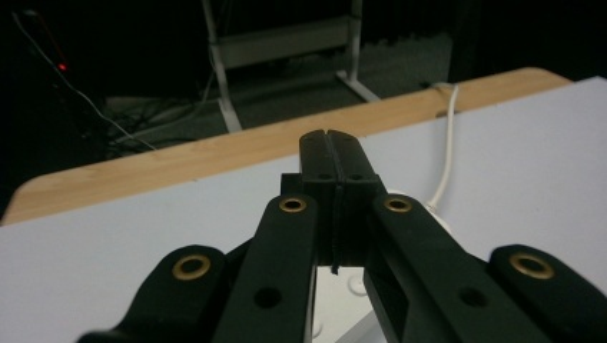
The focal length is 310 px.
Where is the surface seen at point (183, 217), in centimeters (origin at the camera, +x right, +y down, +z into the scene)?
(-11.4, 4.4, 29.6)

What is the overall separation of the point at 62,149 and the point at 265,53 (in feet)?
3.444

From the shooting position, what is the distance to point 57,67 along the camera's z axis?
1.556 meters

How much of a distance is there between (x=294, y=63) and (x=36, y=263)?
2230 millimetres

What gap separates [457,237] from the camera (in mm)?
267

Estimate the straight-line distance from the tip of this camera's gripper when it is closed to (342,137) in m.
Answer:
0.016

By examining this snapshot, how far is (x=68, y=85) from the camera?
151.0cm

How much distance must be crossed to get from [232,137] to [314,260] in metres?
0.381

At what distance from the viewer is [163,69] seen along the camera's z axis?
176.7 centimetres

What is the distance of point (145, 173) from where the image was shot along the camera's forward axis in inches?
14.75

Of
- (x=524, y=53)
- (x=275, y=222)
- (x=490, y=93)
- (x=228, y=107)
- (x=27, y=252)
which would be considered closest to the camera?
(x=275, y=222)

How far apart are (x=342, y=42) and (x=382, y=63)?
0.689 m

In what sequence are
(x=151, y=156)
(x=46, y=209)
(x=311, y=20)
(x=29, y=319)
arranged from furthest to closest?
(x=311, y=20) → (x=151, y=156) → (x=46, y=209) → (x=29, y=319)

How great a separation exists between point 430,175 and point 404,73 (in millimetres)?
2115

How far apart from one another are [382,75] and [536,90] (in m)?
1.841

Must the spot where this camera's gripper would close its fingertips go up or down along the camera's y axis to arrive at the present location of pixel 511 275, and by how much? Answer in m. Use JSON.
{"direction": "down", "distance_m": 0.018}

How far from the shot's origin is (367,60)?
2.436 metres

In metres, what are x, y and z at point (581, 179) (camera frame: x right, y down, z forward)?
(0.285, 0.008, 0.316)

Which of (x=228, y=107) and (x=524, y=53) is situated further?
(x=228, y=107)

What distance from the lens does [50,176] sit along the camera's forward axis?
1.255 ft

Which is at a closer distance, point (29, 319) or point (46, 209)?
point (29, 319)

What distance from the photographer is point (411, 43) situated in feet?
8.845

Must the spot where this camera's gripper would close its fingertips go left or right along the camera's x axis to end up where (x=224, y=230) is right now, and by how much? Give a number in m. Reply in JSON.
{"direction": "left", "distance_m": 0.082}

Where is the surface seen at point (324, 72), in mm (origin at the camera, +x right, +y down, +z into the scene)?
(144, -699, 2175)

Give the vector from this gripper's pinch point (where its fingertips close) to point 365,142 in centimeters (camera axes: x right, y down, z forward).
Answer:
(6.5, -3.8, 26.6)

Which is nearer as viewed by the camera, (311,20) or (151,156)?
(151,156)

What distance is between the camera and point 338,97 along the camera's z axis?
1.886 metres
